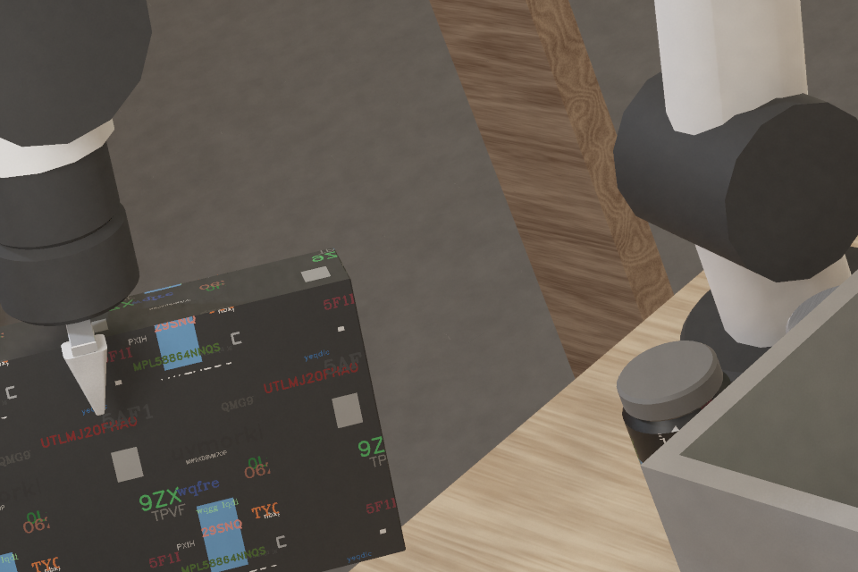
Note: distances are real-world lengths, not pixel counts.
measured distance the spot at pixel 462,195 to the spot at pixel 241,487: 2.67 m.
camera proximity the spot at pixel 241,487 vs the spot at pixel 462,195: The spot at pixel 241,487.
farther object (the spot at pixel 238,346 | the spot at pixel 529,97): The spot at pixel 529,97.
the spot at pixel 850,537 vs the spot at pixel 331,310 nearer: The spot at pixel 850,537.
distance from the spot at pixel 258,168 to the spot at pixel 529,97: 1.63 m.
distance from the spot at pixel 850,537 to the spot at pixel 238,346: 0.40 m.
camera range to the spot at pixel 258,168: 4.46 m.
